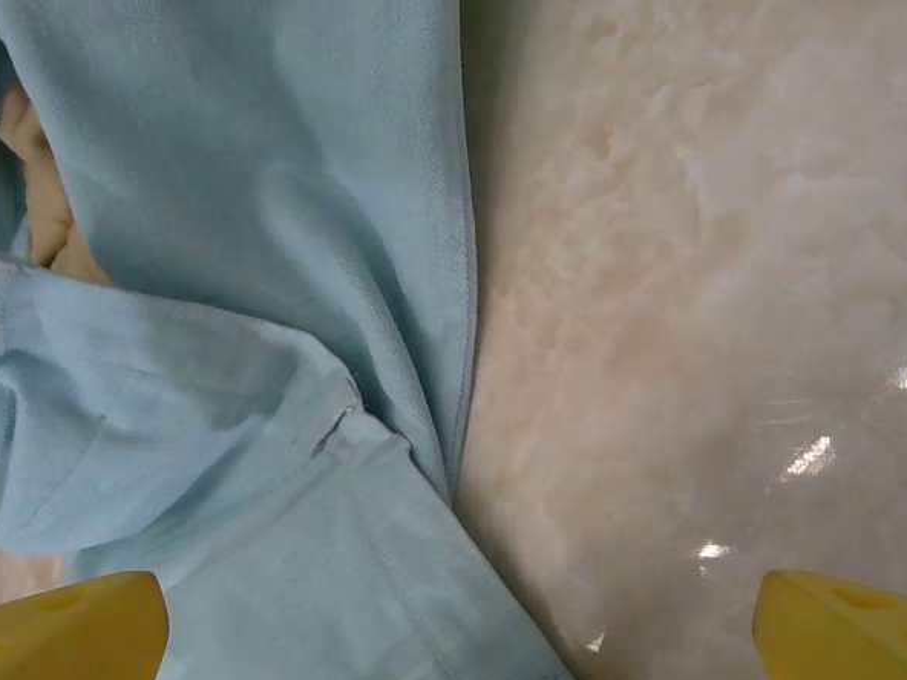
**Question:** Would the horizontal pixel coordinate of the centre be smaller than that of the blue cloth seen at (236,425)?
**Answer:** no

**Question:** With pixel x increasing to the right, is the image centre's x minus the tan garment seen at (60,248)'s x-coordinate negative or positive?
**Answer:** positive

